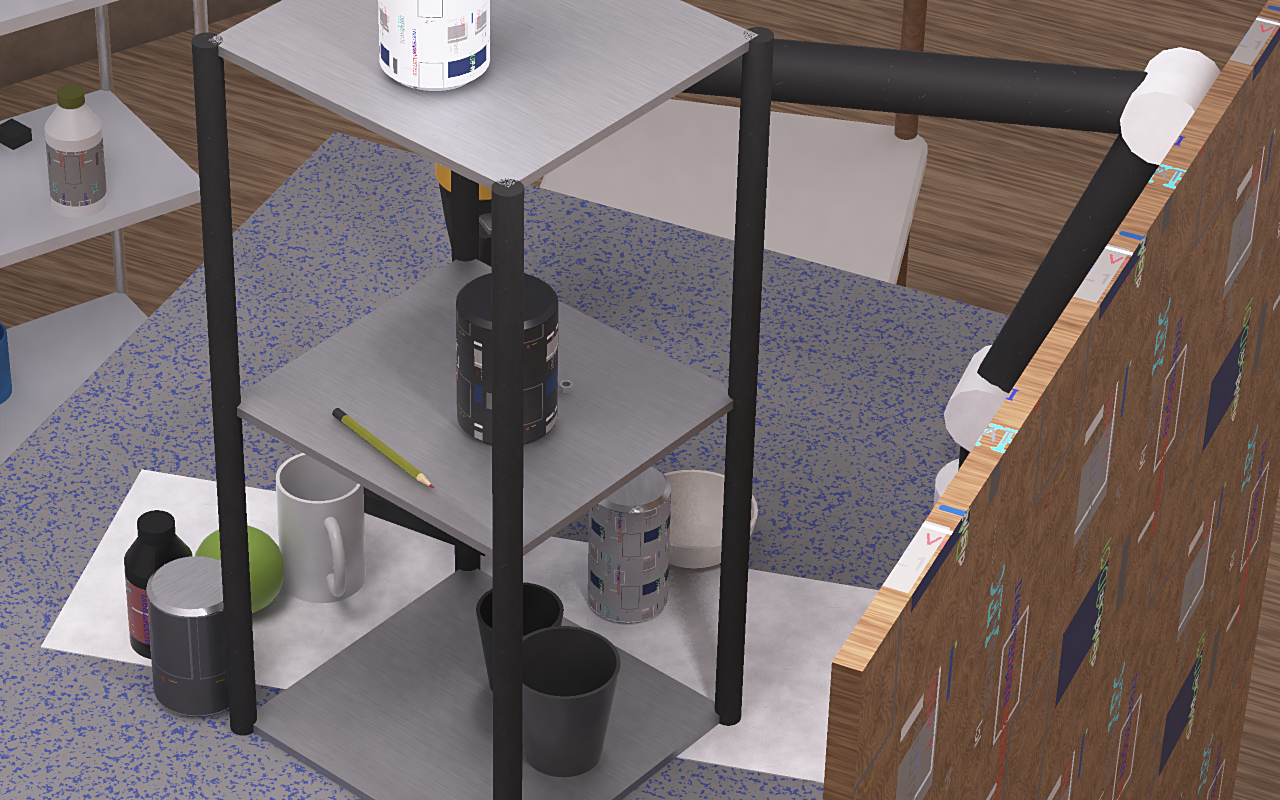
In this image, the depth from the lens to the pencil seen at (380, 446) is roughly 9.1 feet.
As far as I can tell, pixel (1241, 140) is 9.6 feet from the camera.
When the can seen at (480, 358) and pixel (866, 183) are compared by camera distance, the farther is pixel (866, 183).
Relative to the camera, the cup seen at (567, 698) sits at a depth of 9.5 feet.
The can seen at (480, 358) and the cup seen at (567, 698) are 1.0 feet apart.
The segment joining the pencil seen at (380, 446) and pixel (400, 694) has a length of 1.1 feet.
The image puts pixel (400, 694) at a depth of 10.0 feet.
